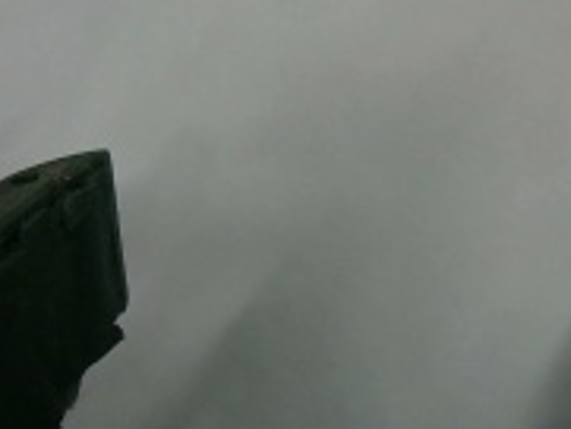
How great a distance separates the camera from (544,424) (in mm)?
111

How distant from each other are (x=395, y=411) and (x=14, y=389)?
2.41 inches

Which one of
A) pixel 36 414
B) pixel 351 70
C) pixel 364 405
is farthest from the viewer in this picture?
pixel 351 70

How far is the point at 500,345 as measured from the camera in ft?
0.381

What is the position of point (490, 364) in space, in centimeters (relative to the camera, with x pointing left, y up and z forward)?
(-3.5, -2.6, 11.5)

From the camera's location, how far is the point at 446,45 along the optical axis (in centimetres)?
13.9

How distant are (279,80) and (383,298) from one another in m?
0.049

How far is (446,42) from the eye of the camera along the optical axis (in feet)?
0.457

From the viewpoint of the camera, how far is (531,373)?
0.373 ft

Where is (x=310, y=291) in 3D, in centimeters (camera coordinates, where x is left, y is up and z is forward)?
(-0.5, -1.3, 12.3)

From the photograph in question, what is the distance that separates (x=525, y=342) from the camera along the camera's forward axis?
11.6cm

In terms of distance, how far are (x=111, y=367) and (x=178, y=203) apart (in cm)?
3.0

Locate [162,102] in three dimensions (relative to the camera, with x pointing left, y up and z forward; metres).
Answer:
(0.024, 0.022, 0.139)

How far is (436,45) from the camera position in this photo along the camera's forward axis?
13.9cm

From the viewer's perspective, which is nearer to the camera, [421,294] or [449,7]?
[421,294]

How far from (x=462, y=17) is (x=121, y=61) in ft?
0.235

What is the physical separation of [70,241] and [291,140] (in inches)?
2.32

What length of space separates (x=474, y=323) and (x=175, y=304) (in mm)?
52

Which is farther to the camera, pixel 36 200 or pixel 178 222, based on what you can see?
pixel 178 222

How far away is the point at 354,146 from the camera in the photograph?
0.434 ft

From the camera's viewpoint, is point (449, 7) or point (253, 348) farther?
point (449, 7)

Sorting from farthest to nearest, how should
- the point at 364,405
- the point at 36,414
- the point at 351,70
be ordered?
the point at 351,70 → the point at 364,405 → the point at 36,414

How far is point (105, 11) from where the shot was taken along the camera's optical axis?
14.9cm
